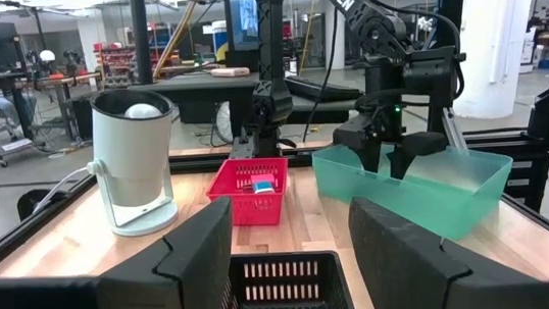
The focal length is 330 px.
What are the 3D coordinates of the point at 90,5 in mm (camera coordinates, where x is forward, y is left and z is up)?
(4178, 2408, 1946)

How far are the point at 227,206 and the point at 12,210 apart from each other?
119.69 inches

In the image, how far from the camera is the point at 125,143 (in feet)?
1.37

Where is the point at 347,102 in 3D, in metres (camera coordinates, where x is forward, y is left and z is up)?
(1.009, -0.219, 0.158)

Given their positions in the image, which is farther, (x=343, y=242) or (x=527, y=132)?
(x=527, y=132)

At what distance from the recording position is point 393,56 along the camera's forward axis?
49.7cm

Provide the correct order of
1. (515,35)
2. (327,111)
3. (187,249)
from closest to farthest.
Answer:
(187,249) < (327,111) < (515,35)

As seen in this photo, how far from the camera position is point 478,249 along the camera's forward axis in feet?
1.32

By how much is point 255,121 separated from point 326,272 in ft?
1.31

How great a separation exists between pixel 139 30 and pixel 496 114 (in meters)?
3.75

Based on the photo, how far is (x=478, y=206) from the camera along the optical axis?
1.418ft

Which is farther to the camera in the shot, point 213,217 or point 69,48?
point 69,48

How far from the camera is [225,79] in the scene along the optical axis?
1.10 meters

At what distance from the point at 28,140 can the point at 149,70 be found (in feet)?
11.05

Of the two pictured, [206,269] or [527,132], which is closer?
[206,269]

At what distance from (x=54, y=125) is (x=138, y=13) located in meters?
3.61

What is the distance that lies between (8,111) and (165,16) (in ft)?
6.90

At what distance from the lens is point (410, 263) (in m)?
0.07

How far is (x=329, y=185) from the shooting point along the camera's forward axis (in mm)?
548

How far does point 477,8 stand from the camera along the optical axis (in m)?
3.33

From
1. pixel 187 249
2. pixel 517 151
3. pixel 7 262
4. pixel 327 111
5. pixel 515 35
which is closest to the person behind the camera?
pixel 187 249

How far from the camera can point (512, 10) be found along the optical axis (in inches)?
127.89

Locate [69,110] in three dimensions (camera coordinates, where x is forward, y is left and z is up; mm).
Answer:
(3884, 2482, 532)
